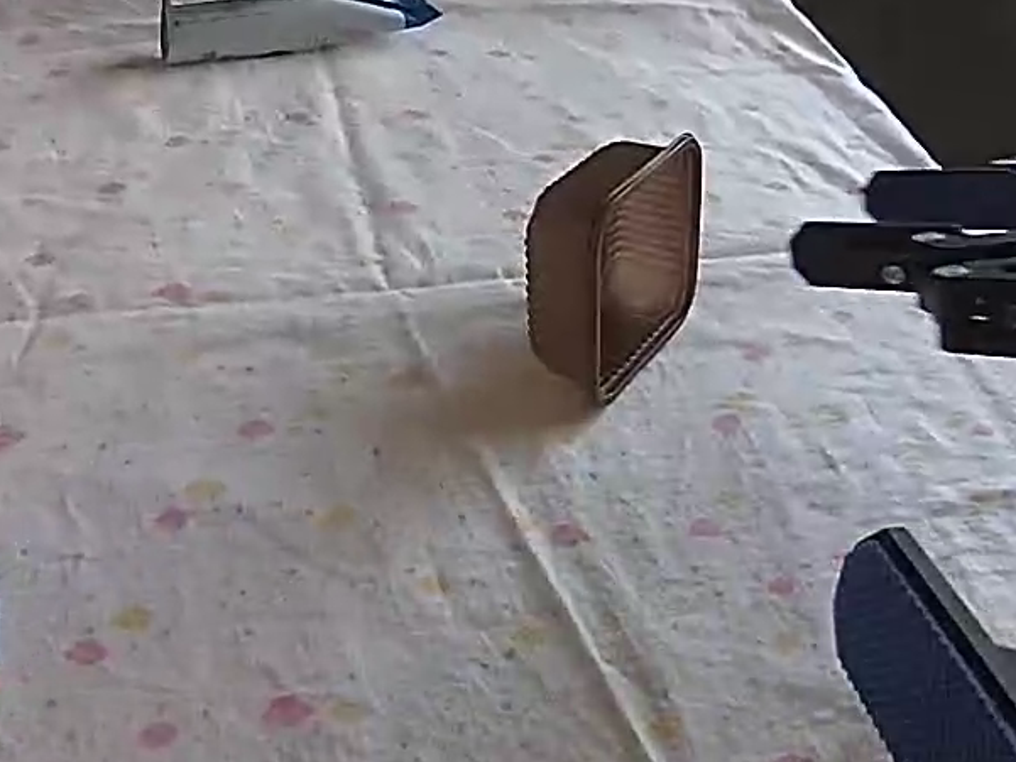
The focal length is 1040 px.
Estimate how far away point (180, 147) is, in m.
0.377
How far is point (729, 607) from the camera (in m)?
0.254
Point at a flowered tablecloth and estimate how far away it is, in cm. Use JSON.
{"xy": [244, 673], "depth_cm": 22.3}
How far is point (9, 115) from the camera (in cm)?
37.9
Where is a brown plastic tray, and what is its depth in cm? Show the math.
Position in the image: (619, 271)
Edge pixels: (613, 141), (613, 399)
Size in pixels = 399 - 141 = 258 px
True size ≈ 7.7 cm
Depth = focal length * true size / size in pixels = 1040 * 7.7 / 258 = 31.0 cm
